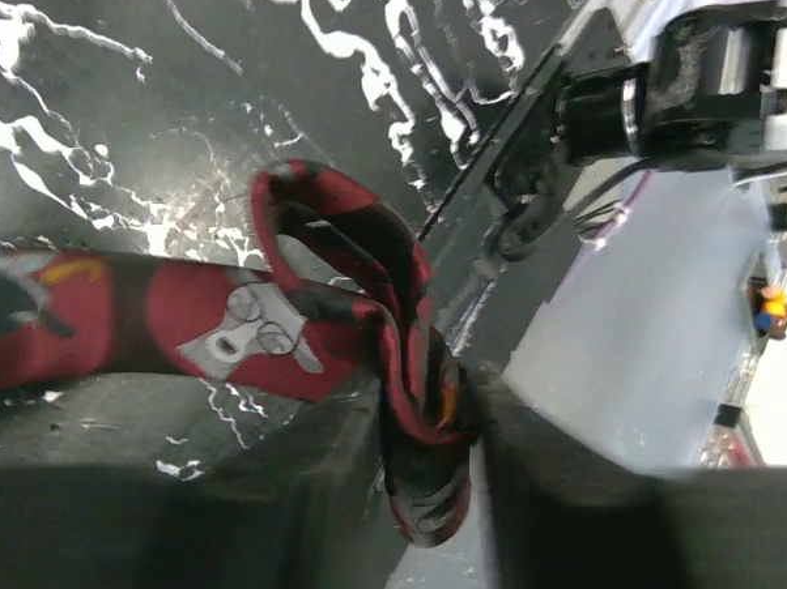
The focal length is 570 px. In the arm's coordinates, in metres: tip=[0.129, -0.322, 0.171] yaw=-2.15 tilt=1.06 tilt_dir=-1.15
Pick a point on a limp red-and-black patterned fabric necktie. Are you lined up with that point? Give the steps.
Limp red-and-black patterned fabric necktie: at (12, 318)
Where the gripper would land if lowered vertically: (205, 328)
Offset right in the image ≈ -0.075 m
Offset up in the image ≈ 0.011 m
Image right, in the arm's axes = (cos(yaw), sin(yaw)) = (cos(-2.15), sin(-2.15)) = (-0.547, -0.837)
Image up, in the arm's axes = (-sin(yaw), cos(yaw)) = (0.837, -0.547)
Move = offset right · image right + offset up · image up = -0.075 · (-0.547, -0.837) + 0.011 · (0.837, -0.547) = (0.050, 0.057) m
New position = tip + move = (0.129, -0.322) + (0.050, 0.057) = (0.179, -0.265) m
Length of the move = √(0.050² + 0.057²) = 0.076 m
Lined up (within 0.02 m)? 0.076 ≥ 0.02, so no
